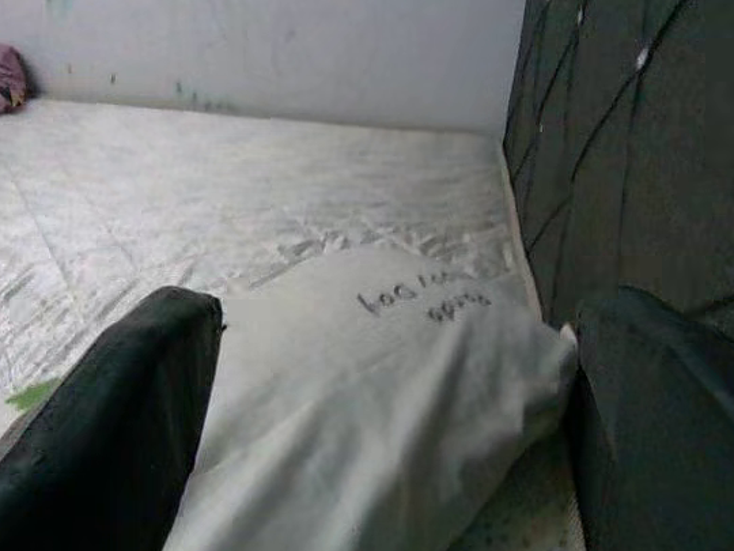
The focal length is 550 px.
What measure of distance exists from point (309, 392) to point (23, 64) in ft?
4.831

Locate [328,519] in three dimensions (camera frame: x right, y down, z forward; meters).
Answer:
(-0.023, 0.146, 0.334)

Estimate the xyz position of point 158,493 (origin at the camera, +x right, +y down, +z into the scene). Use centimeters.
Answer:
(-2.8, 2.9, 7.5)

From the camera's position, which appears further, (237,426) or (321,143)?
(321,143)

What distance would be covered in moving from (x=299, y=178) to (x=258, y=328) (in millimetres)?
665

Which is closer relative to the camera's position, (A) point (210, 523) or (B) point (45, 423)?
(B) point (45, 423)

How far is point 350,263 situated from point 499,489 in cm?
25.1

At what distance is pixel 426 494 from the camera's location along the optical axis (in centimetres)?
37.6

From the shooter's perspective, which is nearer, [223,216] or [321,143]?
[223,216]

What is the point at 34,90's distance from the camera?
4.761ft

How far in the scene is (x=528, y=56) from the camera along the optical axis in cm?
103.8

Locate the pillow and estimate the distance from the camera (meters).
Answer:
(371, 402), 0.396 meters

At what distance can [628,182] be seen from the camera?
0.467m

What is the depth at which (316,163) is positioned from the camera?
1.131 m

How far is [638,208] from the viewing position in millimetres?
442

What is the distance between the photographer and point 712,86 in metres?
0.348

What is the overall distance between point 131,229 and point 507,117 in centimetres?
81.9

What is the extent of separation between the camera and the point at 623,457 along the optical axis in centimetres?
9.0
